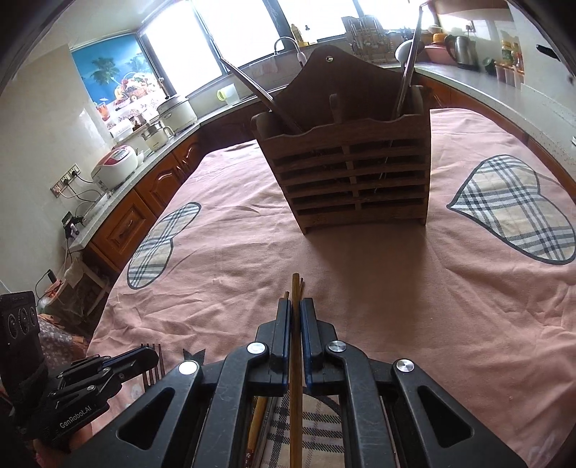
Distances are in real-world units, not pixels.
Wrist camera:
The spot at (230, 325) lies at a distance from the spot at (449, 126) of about 51 centimetres.
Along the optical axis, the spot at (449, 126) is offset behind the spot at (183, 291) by 6 centimetres.
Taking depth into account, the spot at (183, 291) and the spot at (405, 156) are 28 centimetres apart.
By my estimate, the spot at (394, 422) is 5 centimetres from the camera.
